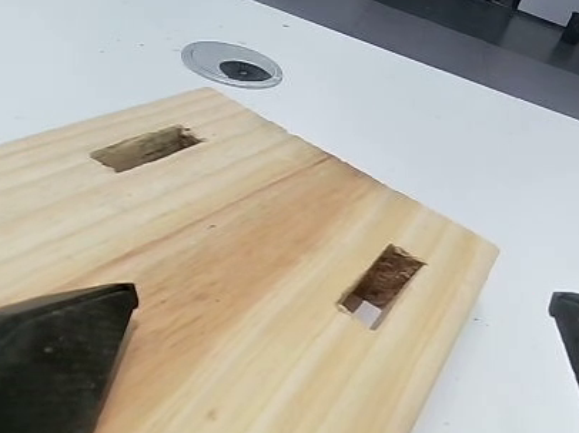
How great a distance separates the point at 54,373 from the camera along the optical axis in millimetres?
75

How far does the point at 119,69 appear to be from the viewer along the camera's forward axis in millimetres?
271

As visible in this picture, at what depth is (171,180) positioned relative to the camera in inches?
6.03

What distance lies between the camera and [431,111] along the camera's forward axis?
32.0 cm

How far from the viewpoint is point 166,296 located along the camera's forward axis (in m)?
0.11

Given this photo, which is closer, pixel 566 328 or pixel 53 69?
pixel 566 328

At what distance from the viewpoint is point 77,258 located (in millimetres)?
120

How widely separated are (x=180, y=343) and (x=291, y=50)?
0.965 feet

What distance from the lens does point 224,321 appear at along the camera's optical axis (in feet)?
0.36

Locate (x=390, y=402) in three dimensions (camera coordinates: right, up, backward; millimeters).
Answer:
(25, -46, -101)

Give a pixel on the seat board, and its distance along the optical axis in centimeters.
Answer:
(178, 275), 12.1 centimeters

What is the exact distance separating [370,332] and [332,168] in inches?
3.22

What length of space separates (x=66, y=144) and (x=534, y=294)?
18.9 centimetres

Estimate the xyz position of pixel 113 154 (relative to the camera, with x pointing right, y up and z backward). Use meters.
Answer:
(-0.060, 0.021, -0.164)

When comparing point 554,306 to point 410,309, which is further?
point 410,309

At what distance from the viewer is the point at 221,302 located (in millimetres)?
116

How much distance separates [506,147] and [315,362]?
0.850 feet

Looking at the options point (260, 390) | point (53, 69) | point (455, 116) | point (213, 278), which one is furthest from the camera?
point (455, 116)
